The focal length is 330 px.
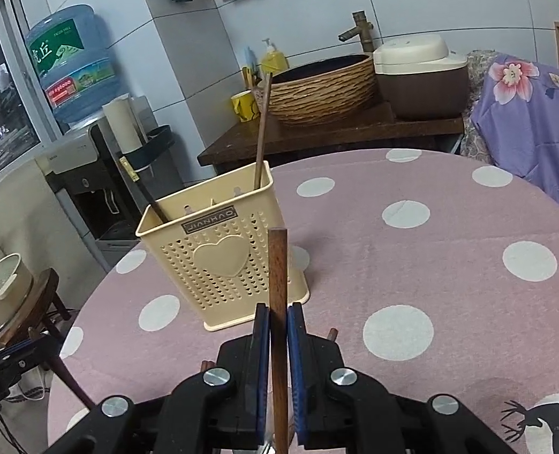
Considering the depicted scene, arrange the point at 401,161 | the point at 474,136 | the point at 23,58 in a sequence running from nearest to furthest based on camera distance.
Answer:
the point at 401,161, the point at 474,136, the point at 23,58

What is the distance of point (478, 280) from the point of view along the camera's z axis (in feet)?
1.02

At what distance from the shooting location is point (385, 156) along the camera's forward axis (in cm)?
61.1

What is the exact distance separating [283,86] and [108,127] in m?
0.54

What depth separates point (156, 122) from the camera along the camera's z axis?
1.07 m

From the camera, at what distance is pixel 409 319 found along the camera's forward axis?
306 millimetres

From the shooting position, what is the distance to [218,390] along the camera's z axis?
6.9 cm

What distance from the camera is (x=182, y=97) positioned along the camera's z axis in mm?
978

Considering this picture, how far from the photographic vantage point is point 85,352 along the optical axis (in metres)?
0.41

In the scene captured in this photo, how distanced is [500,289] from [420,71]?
53.1 centimetres

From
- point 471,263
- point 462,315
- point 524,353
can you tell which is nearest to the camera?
point 524,353

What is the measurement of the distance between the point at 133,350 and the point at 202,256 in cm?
19.4

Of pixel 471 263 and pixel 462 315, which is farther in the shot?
pixel 471 263

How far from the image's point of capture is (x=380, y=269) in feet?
1.24

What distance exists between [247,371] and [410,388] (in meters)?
0.23

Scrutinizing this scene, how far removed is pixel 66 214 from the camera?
41.64 inches

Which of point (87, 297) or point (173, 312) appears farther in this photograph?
point (87, 297)

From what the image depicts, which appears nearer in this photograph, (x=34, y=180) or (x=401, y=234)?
(x=401, y=234)

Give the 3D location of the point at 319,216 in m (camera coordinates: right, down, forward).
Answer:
(0.063, -0.017, 0.514)

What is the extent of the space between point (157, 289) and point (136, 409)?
0.46 meters

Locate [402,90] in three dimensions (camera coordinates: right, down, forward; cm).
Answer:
(28.5, -31.6, 67.7)

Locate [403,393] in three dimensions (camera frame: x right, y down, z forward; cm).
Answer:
(10.7, 14.3, 24.4)

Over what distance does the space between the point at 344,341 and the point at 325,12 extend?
1144 millimetres
